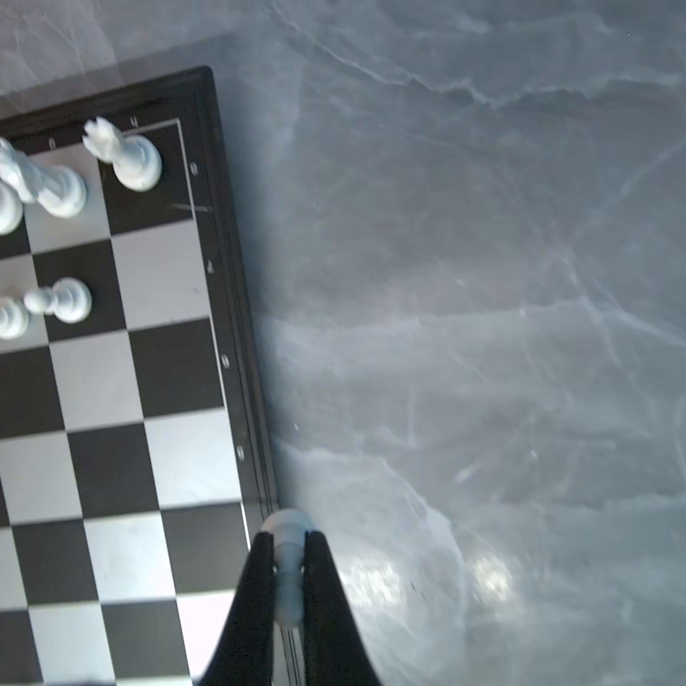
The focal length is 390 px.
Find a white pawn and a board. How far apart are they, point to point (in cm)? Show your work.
White pawn: pixel (63, 301), depth ≈ 14.9 cm
Board: pixel (13, 503), depth ≈ 17.1 cm
Difference in the image plane ≈ 9.0 cm
Depth difference = 17.1 − 14.9 = 2.2 cm
Distance = √(difference in the image plane² + depth difference²) = √(9.0² + 2.2²) = 9.3 cm
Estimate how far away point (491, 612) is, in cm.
17.0
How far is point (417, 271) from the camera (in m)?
0.16
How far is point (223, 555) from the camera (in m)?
0.16
